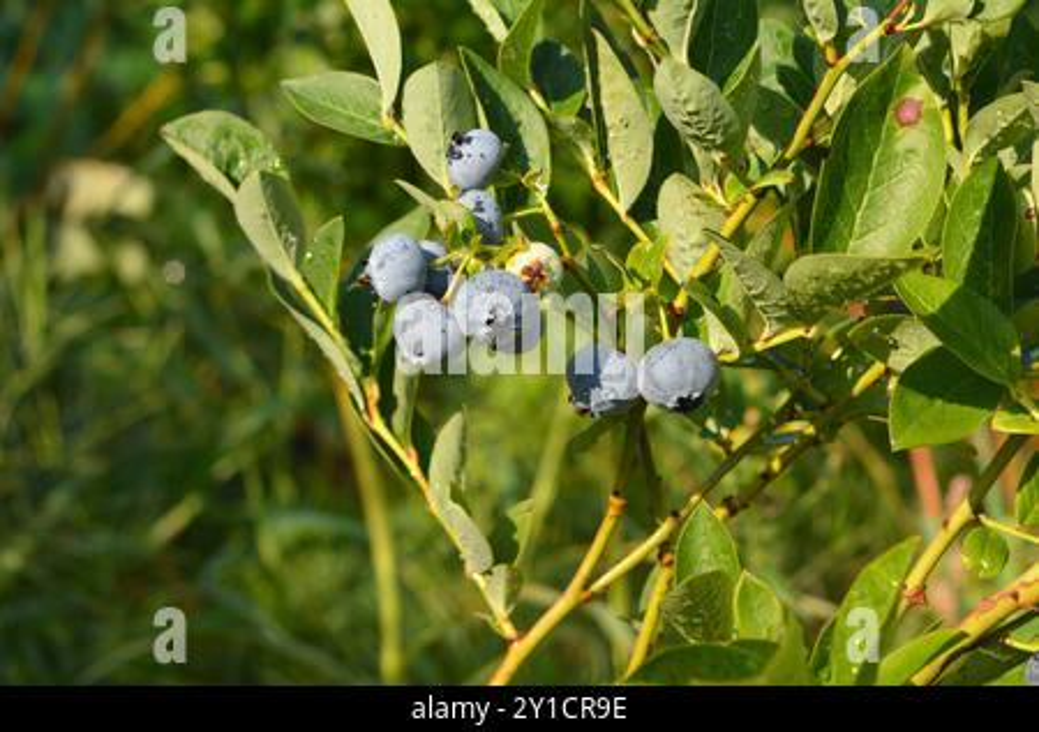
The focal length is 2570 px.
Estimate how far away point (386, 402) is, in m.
0.505
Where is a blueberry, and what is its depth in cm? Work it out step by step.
Location: (497, 312)
Opposite edges: (460, 287), (536, 340)
Apparent size = sqrt((536 - 460)^2 + (340 - 287)^2) = 93 px
Real size ≈ 1.6 cm
Depth = focal length * real size / apparent size = 2570 * 1.6 / 93 = 44.2 cm
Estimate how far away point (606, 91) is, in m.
0.467
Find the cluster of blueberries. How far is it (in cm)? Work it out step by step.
Location: (513, 305)
Opposite edges: (384, 236), (693, 407)
Apparent size = sqrt((693 - 384)^2 + (407 - 236)^2) = 353 px
Real size ≈ 6.1 cm
Depth = focal length * real size / apparent size = 2570 * 6.1 / 353 = 44.4 cm
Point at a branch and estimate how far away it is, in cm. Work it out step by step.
Location: (562, 601)
Opposite edges: (499, 684), (624, 502)
Apparent size = sqrt((624 - 499)^2 + (684 - 502)^2) = 221 px
Real size ≈ 4.1 cm
Depth = focal length * real size / apparent size = 2570 * 4.1 / 221 = 47.7 cm
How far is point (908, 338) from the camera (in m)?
0.441
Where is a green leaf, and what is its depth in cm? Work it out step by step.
Location: (880, 167)
Opposite edges: (857, 252), (910, 51)
Apparent size = sqrt((910 - 857)^2 + (252 - 51)^2) = 208 px
Real size ≈ 3.5 cm
Depth = focal length * real size / apparent size = 2570 * 3.5 / 208 = 43.2 cm
